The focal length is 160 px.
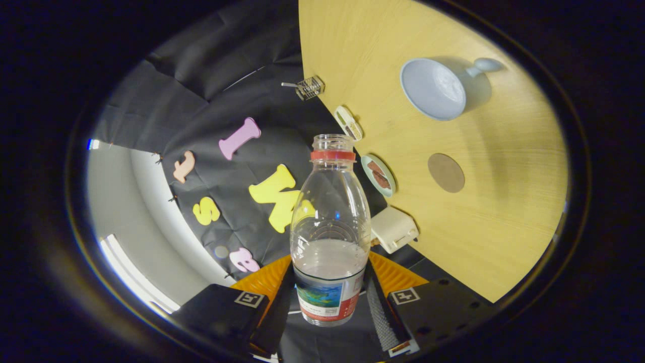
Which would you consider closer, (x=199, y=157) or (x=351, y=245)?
(x=351, y=245)

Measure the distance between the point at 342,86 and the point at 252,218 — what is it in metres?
0.865

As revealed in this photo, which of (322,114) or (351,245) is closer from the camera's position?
(351,245)

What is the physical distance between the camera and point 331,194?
0.098 m

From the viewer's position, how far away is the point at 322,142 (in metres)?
0.103

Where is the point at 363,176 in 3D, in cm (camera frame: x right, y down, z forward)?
(16.9, -6.2, 76.5)

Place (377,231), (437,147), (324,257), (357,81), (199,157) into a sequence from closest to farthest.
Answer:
(324,257) < (437,147) < (357,81) < (377,231) < (199,157)

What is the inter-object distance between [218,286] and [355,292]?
0.318ft

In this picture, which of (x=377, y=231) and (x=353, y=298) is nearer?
(x=353, y=298)

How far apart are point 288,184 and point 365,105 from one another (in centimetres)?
56.3

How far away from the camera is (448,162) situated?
0.789 feet

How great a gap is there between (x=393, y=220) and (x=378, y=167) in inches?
8.59

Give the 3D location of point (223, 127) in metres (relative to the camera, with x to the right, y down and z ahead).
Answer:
(-0.604, -0.404, 0.755)

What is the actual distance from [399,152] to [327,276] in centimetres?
38.9

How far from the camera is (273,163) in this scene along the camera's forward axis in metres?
0.797

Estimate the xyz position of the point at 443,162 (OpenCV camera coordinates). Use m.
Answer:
(0.219, -0.057, 0.255)

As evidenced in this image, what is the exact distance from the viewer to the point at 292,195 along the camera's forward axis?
81.9cm

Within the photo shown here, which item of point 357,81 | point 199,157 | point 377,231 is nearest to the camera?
point 357,81

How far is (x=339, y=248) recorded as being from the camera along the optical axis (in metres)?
0.095

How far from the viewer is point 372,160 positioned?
547mm

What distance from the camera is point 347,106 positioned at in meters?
0.517

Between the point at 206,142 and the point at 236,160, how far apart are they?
0.274m

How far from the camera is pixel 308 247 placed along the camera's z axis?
9.7 cm
